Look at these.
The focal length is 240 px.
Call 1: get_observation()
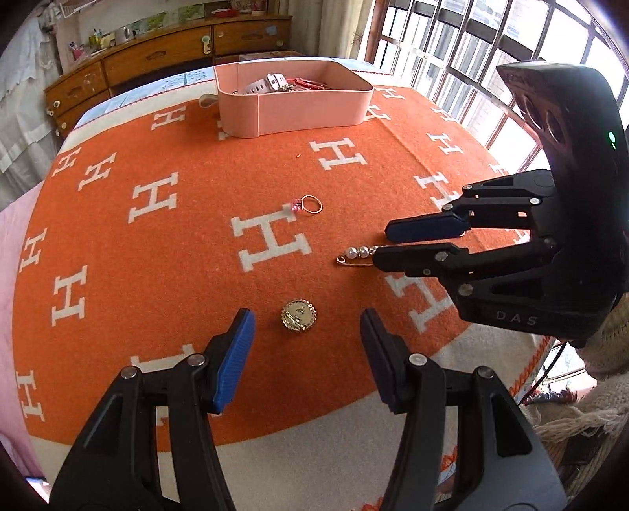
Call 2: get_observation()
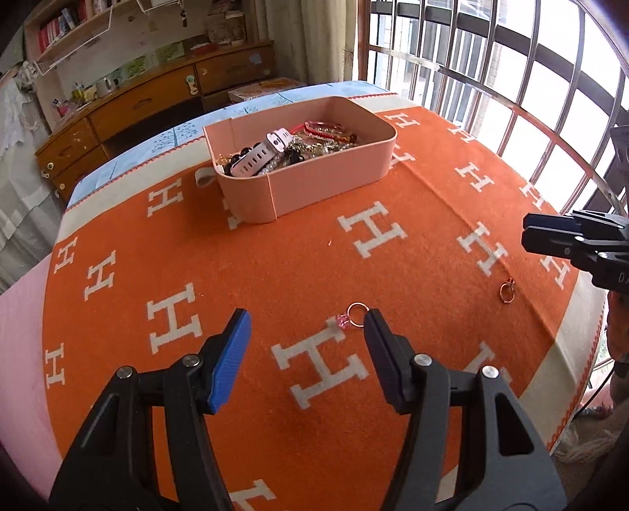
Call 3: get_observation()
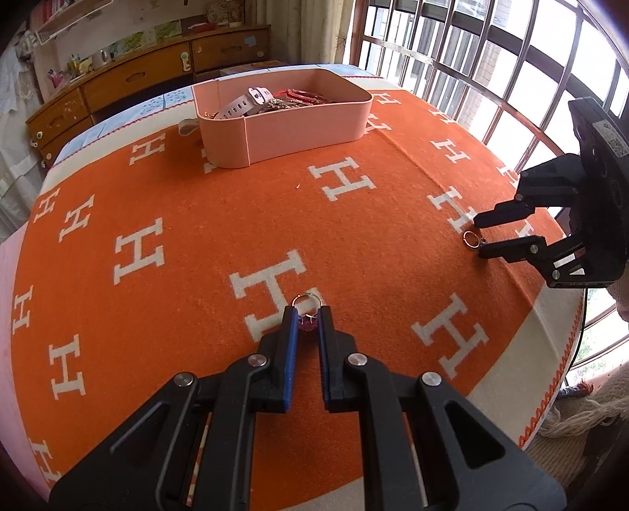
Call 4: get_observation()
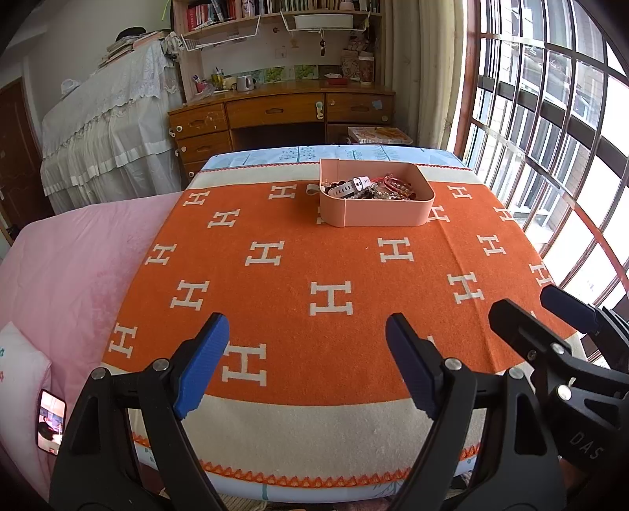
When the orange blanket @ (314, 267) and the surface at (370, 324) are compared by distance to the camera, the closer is the surface at (370, 324).
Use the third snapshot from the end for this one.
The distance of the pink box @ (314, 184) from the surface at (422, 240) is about 102mm.
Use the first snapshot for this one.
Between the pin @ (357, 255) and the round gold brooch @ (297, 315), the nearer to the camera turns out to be the round gold brooch.
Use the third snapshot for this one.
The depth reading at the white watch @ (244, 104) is 182mm.
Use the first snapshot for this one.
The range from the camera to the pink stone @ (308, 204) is 182mm.
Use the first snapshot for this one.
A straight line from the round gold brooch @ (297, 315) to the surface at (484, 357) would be 143mm long.
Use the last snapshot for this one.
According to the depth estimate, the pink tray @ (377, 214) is 330mm from the camera.
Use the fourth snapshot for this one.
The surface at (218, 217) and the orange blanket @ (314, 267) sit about 196mm from each other.
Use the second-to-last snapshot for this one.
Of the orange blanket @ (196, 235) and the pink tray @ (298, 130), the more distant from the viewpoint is the pink tray.
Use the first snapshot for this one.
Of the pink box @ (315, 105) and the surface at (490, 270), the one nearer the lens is the surface at (490, 270).
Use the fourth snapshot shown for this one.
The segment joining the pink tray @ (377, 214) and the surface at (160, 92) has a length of 1446mm.
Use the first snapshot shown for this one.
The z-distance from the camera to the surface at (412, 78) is 644mm.
